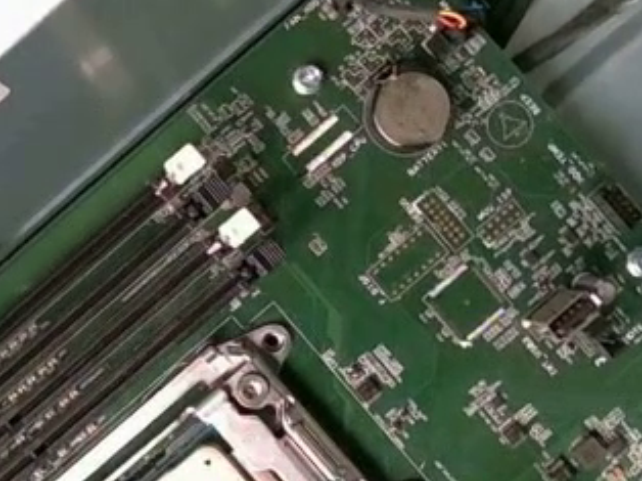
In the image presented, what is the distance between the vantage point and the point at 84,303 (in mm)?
205

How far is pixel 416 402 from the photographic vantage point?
220mm

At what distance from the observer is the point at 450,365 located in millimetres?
222

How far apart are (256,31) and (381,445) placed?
11.3 cm

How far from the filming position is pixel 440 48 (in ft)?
0.72

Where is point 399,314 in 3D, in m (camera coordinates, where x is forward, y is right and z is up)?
(0.220, 0.020, -0.020)

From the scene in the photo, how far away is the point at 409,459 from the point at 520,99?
10.0 centimetres

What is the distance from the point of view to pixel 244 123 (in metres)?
0.21

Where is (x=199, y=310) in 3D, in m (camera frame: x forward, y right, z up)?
(0.208, -0.032, -0.018)

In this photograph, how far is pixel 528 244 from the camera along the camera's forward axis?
22.5 cm

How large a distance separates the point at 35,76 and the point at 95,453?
12.6cm

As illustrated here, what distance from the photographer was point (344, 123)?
218mm

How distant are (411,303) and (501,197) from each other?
0.04 m

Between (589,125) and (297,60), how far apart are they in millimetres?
86

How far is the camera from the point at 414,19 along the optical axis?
0.21m

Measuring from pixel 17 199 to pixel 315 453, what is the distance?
0.10 meters

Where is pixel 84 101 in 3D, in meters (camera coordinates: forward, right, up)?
(0.146, -0.044, 0.026)

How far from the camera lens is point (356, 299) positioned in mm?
218
